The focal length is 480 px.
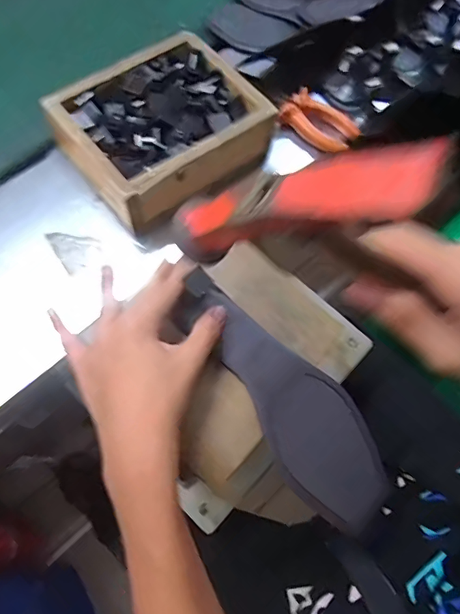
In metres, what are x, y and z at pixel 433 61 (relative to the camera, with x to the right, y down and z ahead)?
(0.238, -0.287, 0.557)

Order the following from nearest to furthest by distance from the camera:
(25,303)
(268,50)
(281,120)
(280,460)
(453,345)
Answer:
(453,345), (280,460), (25,303), (281,120), (268,50)

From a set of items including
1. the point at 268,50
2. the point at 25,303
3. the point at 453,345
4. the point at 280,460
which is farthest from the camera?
the point at 268,50

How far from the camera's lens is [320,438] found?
1.233 ft

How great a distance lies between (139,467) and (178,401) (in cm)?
4.9

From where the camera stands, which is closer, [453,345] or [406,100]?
[453,345]

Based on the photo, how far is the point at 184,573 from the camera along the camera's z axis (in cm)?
29.4

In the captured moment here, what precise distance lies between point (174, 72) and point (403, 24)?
0.298m

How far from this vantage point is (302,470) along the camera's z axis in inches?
14.41

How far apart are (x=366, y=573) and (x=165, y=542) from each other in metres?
0.181

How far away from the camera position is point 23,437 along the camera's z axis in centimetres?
103.7

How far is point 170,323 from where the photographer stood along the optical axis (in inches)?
15.60

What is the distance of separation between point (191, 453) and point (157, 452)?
0.054m

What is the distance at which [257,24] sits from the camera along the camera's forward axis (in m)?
0.607

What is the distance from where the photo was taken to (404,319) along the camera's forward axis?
24.3cm

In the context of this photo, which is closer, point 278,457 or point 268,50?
point 278,457

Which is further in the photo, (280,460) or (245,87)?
(245,87)

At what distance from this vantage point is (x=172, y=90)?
0.473 metres

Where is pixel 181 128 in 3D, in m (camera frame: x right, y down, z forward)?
(-0.047, -0.174, 0.462)

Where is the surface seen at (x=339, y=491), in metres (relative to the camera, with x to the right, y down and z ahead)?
(0.083, 0.141, 0.364)

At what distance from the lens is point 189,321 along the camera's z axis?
0.401 metres

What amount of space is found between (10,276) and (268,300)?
0.243 meters

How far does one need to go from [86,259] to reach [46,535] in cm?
74.4
